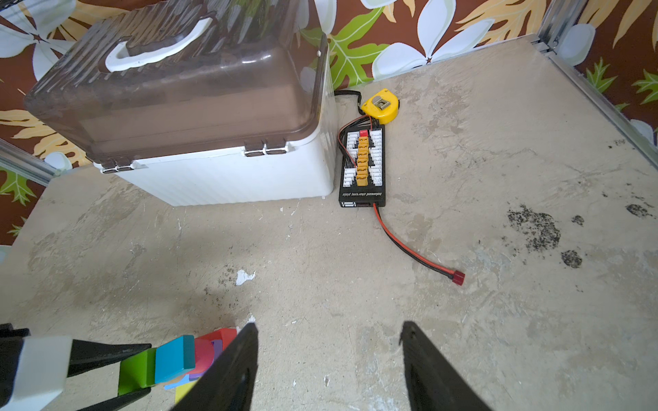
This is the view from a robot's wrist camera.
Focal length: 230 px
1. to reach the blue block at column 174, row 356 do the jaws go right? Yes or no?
No.
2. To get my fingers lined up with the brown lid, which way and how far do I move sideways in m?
0.130 meters to the left.
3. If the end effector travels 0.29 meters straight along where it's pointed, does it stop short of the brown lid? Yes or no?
No.
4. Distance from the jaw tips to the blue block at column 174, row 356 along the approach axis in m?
0.075 meters.
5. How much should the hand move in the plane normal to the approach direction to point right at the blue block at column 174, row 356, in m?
0.144 meters to the left; 0.132 meters down.
